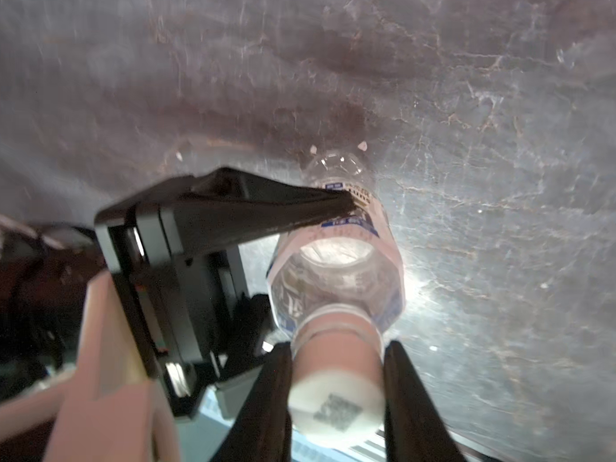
Does the straight-line distance between the gripper's fingertips and the white cap at pixel <337, 398> exceed 4cm? Reply YES or NO. NO
In the image, should the white cap at pixel <337, 398> move up or down to reach the bottle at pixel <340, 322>? up
